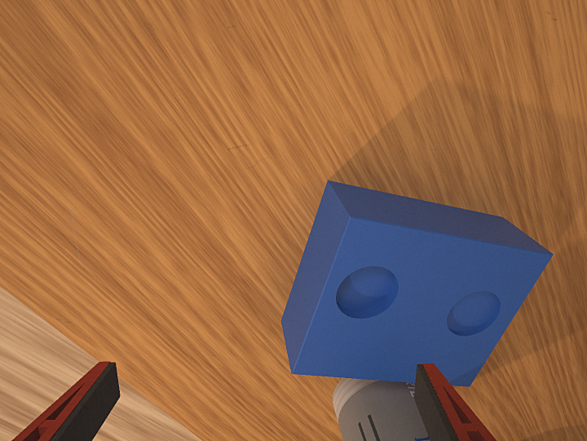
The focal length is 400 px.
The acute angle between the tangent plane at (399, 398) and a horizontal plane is 90°.
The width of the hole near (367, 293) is 0.029 meters.
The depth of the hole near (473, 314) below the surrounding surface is 0.003 meters.
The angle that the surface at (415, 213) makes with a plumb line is 0°.
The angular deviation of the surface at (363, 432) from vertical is 0°.
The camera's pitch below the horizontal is 61°.
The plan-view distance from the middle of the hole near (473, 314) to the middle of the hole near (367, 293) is 0.058 meters.
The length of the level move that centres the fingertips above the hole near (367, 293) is 0.055 meters.
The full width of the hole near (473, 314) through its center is 0.028 meters.
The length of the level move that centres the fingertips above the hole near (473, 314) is 0.113 meters.
